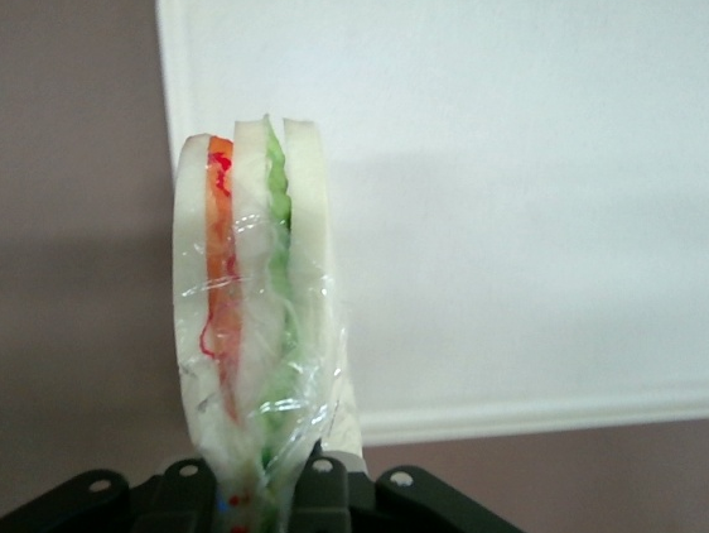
[request] what depth is the wrapped wedge at [256, 335] at
[cm]
[reply] 12.3 centimetres
[request] Depth reading at pixel [656, 349]? [cm]
[reply] 30.5 centimetres
[request] how far away is pixel [681, 105] from the camera in this shot
[cm]
[reply] 27.7 centimetres
[request] Which of pixel [164, 67] and pixel [664, 327] is at the front, depth-wise?
[reply] pixel [164, 67]
